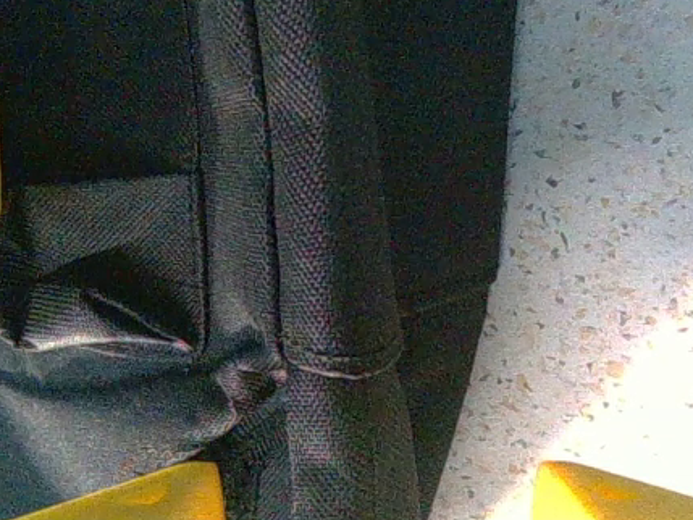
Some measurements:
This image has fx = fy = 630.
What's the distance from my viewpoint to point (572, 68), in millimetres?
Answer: ~141 millimetres
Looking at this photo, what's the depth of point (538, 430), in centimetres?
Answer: ~15.7 centimetres
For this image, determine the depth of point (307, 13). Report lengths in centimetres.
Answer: ~8.9 centimetres
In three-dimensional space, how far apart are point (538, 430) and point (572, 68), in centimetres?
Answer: ~8.7 centimetres
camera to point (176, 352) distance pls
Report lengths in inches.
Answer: ~6.0 inches
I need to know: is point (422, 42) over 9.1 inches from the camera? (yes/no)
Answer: no
